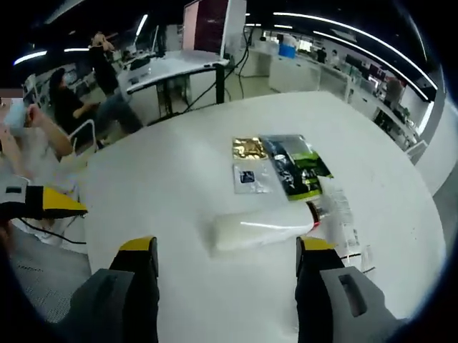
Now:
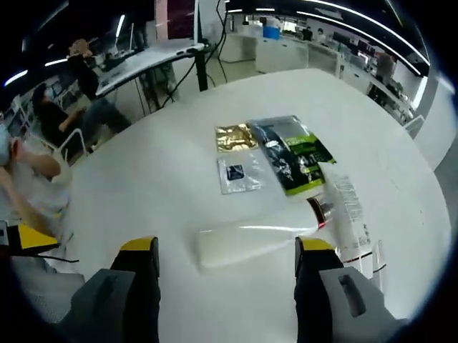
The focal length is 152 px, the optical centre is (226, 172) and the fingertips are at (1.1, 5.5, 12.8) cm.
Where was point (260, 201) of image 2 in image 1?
[266, 202]
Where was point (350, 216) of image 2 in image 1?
[342, 221]
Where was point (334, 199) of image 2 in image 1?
[329, 206]
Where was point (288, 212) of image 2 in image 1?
[290, 210]
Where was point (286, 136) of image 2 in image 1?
[292, 151]
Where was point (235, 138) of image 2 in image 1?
[248, 149]
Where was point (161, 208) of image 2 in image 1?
[177, 200]
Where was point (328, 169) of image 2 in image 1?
[326, 182]
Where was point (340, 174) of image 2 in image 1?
[336, 187]
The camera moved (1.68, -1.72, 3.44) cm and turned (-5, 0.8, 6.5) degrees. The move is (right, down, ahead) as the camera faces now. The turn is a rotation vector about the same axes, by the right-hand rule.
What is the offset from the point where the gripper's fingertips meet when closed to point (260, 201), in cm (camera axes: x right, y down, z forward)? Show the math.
In image 1: (266, 202)
Lens distortion: small
Corrected for the turn = (266, 202) rotated by (5, -0.8, -6.5) degrees = (266, 184)
Shift in y = 184 - 201 = -17 px
Pixels from centre = 184 - 172 = 12 px
Depth = (focal length * move down - pixels from centre * move ahead) / shift = (152 * (-1.72) - 12 * 3.44) / (-17) = (-261.44 - 41.28) / (-17) = -302.72 / (-17) = 17.8 cm
Right of the camera: about 4.1 cm
Down from the camera: about 3.6 cm
From the fingertips = (right, down, depth) - fingertips = (4.1, 3.6, 17.8) - (1.1, 5.5, 12.8) = (3.0, -1.9, 5.0) cm
Would the fingertips close on that exact spot? no
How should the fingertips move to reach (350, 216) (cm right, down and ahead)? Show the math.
In image 1: (342, 221)
Lens distortion: too large to triangulate
Estimated depth: about 13.7 cm
Right of the camera: about 15.4 cm
Down from the camera: about 5.5 cm
From the fingertips = (right, down, depth) - fingertips = (15.4, 5.5, 13.7) - (1.1, 5.5, 12.8) = (14.3, 0.0, 0.9) cm
Would the fingertips close on that exact spot? no
